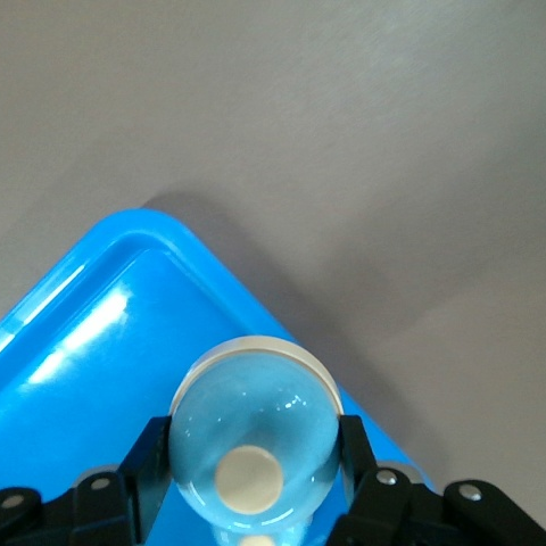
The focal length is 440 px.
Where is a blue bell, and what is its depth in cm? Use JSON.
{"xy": [250, 431], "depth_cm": 12.7}
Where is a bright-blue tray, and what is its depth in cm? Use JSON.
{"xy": [55, 375], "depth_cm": 27.4}
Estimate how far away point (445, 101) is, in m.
0.244
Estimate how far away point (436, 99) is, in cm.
24.4
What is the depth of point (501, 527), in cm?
9.2
